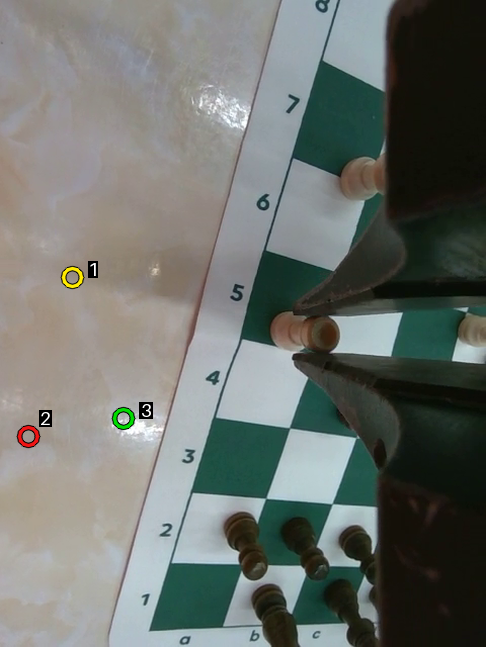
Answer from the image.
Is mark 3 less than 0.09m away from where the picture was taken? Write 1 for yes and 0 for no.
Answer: 0
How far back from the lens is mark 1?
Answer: 0.143m
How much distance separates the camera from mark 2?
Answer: 0.151m
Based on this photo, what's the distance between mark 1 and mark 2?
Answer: 0.064m
